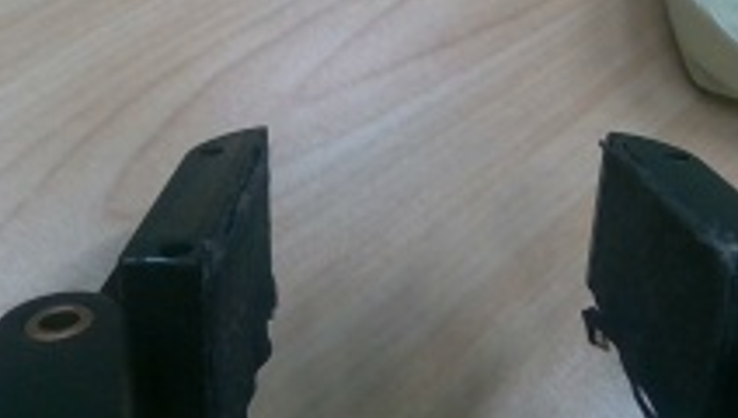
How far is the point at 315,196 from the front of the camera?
12.9 centimetres

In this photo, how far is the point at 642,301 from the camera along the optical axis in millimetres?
88

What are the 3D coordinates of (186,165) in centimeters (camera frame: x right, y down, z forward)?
(-2.2, -0.5, 9.2)

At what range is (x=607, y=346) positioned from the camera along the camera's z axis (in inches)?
4.92

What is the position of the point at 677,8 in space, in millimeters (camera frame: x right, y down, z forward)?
(63, -41, 153)

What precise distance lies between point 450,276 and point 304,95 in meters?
0.042

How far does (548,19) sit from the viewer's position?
0.516 ft

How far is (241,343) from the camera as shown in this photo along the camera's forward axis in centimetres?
8.4

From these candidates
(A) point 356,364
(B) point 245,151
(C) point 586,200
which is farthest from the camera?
(C) point 586,200

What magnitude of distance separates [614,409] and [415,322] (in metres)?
0.034

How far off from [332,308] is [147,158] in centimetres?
4.0

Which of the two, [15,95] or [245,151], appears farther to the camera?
[15,95]

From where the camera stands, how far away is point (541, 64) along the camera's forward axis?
15.1cm

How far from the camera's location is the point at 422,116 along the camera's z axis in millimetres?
141

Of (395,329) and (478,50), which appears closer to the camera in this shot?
(395,329)

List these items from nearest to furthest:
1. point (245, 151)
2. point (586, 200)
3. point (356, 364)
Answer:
point (245, 151) < point (356, 364) < point (586, 200)

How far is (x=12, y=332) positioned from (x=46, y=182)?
0.060m

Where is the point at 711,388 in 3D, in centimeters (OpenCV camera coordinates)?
(3.4, 1.8, 7.5)

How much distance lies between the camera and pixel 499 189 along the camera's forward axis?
0.136 metres

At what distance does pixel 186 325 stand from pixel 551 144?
0.090 m

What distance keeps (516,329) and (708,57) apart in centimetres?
7.0

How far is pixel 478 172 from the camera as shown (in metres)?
0.137

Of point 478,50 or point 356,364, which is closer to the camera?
point 356,364
